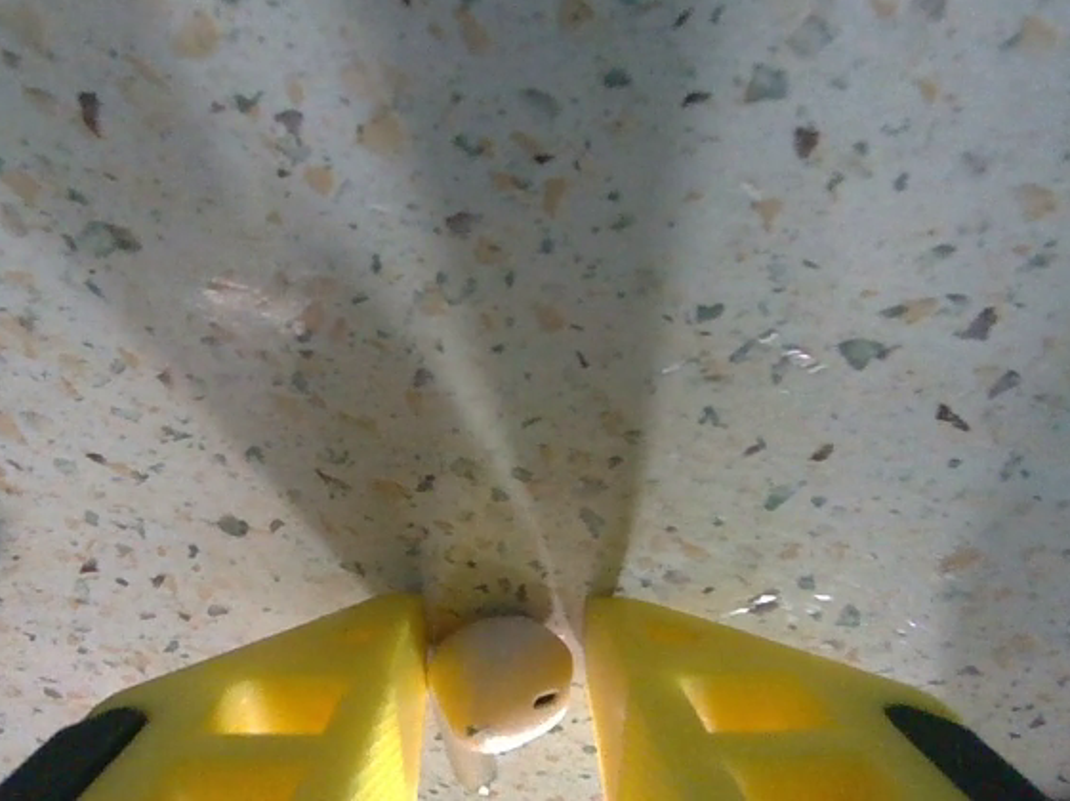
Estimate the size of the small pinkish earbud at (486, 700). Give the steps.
Real size: about 1.6 cm
Endpoints: (440, 713), (573, 676)
Size in pixels = sqrt((573 - 440)^2 + (713 - 676)^2) = 138 px
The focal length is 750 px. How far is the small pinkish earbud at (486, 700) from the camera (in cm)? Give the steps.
Distance from the camera = focal length * real size / size in pixels = 750 * 1.6 / 138 = 8.7 cm
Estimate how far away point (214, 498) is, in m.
0.086
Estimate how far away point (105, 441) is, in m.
0.084
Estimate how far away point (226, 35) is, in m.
0.059
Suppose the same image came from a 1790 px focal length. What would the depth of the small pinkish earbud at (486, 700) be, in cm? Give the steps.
Distance from the camera = focal length * real size / size in pixels = 1790 * 1.6 / 138 = 20.8 cm
